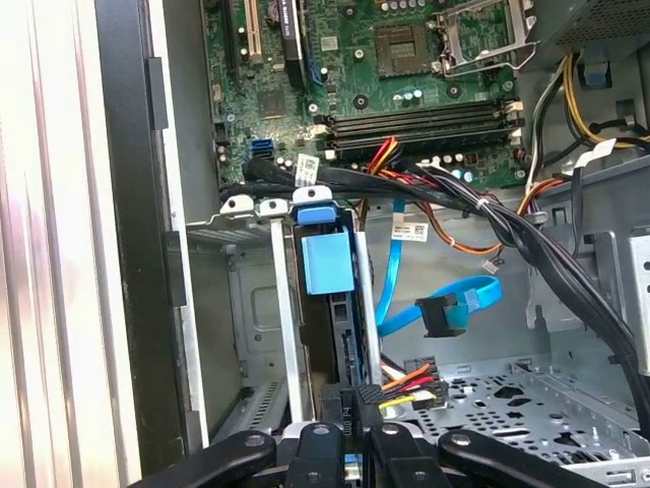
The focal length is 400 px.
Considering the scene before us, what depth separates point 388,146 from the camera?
0.860 ft

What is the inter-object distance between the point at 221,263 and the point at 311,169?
0.117 meters

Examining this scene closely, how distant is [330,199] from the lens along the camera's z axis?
0.586 feet

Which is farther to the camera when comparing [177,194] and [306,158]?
[306,158]

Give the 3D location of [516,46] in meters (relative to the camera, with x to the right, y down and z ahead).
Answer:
(0.144, -0.151, 0.297)

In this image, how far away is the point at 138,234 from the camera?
0.165 meters

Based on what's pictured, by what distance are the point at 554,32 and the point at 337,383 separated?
276 mm

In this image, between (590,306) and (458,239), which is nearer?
(590,306)

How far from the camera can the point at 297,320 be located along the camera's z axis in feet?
0.609

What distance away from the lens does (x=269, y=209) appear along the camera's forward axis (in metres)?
0.180

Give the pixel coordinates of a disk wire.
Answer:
(406, 384)

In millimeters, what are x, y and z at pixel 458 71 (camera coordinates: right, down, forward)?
(109, -141, 320)

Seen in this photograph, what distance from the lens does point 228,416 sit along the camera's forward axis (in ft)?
0.857

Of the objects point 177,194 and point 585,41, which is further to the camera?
point 585,41

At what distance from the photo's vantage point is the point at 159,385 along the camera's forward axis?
6.43 inches

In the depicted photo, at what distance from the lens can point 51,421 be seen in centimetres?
34.0

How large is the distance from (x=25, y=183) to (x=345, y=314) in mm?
324

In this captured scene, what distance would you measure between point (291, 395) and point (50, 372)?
0.274m
